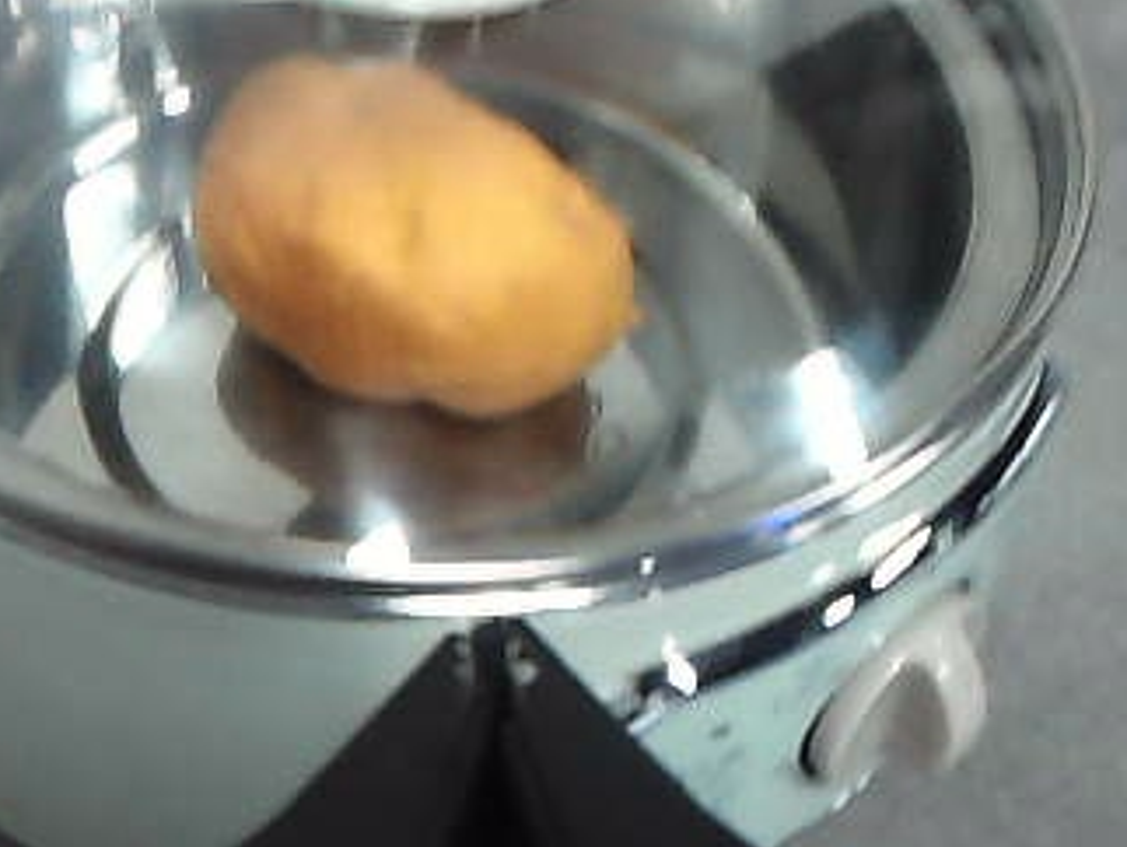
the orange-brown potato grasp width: 6.5 centimeters
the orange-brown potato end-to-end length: 9.5 centimeters
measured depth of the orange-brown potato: 30.5 centimeters
